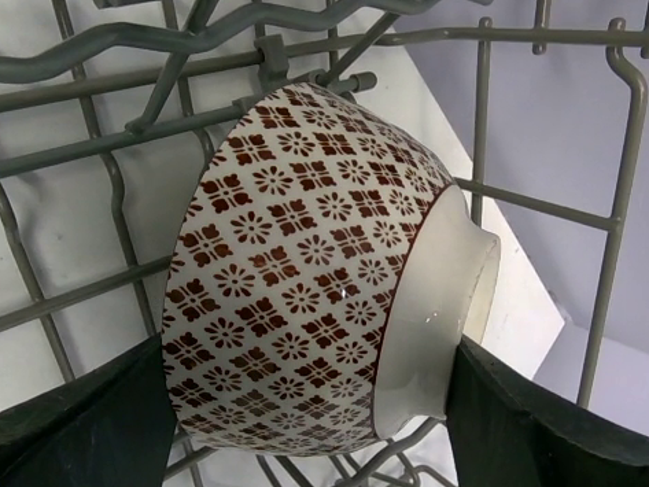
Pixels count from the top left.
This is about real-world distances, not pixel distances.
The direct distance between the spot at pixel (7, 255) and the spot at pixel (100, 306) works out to 3.2 centimeters.
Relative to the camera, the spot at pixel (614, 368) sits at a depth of 41.0 centimeters.
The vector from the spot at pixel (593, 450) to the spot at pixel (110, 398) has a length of 8.1 centimeters.
